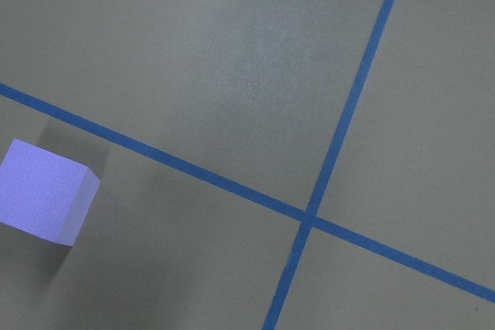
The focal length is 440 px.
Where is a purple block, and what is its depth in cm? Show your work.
Pixel: (41, 192)
Endpoints: (25, 231), (56, 154)
Apparent size = sqrt((56 - 25)^2 + (231 - 154)^2) = 83 px
True size ≈ 6.0 cm
Depth = focal length * true size / apparent size = 440 * 6.0 / 83 = 31.8 cm
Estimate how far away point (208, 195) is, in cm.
38.7
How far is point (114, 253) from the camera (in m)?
0.373
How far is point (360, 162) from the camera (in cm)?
40.0
